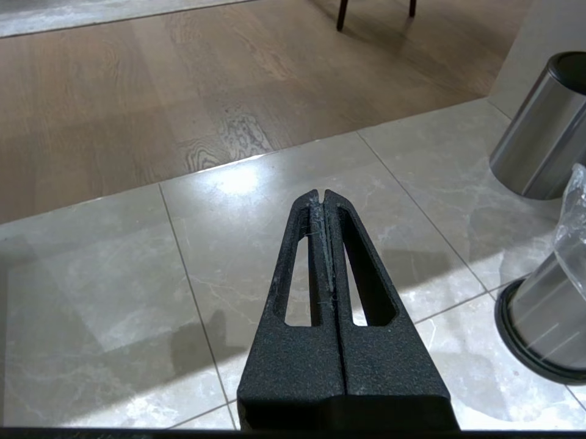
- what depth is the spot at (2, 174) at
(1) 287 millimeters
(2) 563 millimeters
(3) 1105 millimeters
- 3
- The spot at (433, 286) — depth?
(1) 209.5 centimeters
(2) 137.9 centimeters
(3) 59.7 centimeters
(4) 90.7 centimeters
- 4
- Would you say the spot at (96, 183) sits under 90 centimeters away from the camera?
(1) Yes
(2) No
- 2
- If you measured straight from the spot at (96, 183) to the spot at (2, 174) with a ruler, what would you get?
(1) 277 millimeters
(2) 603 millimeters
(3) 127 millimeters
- 1
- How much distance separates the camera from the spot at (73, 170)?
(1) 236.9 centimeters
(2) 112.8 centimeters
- 2
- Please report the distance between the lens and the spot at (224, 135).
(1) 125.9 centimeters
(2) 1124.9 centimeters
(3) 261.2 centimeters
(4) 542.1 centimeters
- 1
